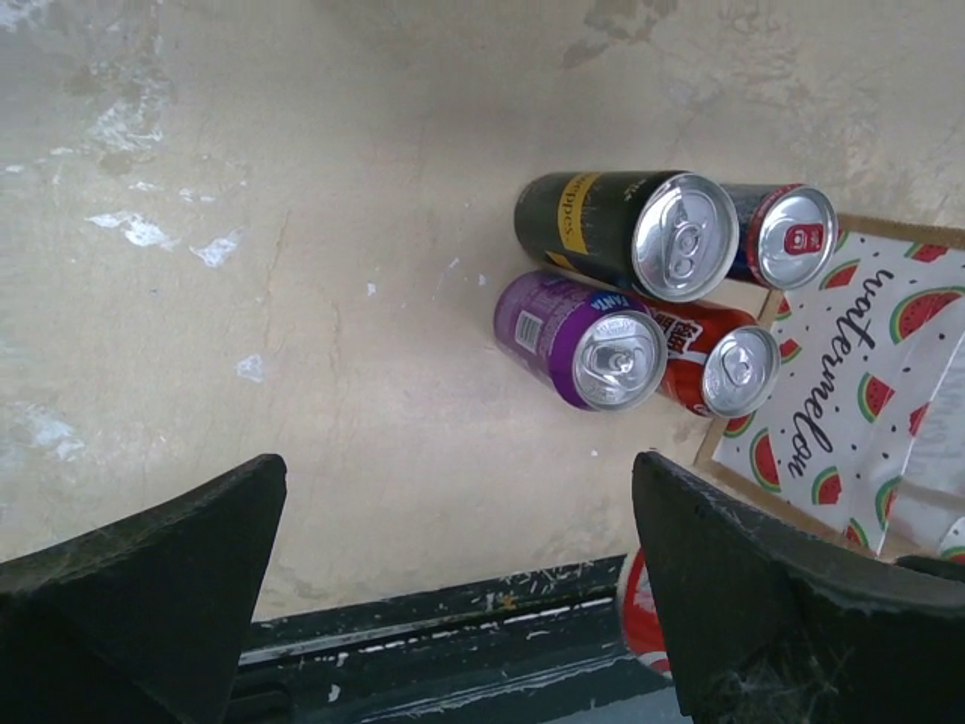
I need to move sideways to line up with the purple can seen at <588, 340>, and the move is 0.058 m right.
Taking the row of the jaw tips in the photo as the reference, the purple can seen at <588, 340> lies above it.
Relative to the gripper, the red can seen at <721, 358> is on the right.
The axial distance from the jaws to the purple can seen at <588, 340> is 0.123 m.
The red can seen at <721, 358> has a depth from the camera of 0.319 m.
